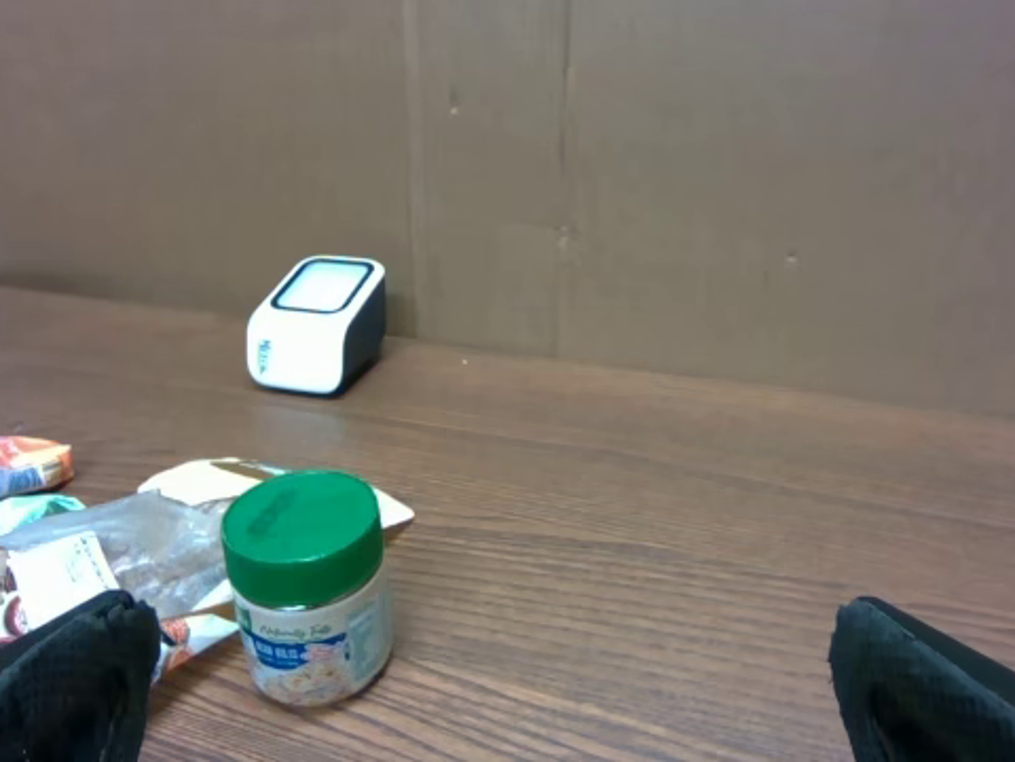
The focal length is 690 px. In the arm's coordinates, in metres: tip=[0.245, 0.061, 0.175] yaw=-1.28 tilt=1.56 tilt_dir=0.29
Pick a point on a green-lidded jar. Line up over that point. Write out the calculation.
Green-lidded jar: pixel (305, 549)
Going straight down, the gripper lands: below the image
Error right in the image ≈ -0.081 m
Error up in the image ≈ 0.145 m
Image right, in the arm's axes = (cos(yaw), sin(yaw)) = (cos(-1.28), sin(-1.28)) = (0.287, -0.958)
Image up, in the arm's axes = (-sin(yaw), cos(yaw)) = (0.958, 0.287)
Move = error right · image right + error up · image up = -0.081 · (0.287, -0.958) + 0.145 · (0.958, 0.287) = (0.116, 0.119) m
New position = tip + move = (0.245, 0.061) + (0.116, 0.119) = (0.361, 0.180) m
Distance to move = √(0.116² + 0.119²) = 0.166 m
Lined up already (within 0.02 m)? 0.166 ≥ 0.02, so no
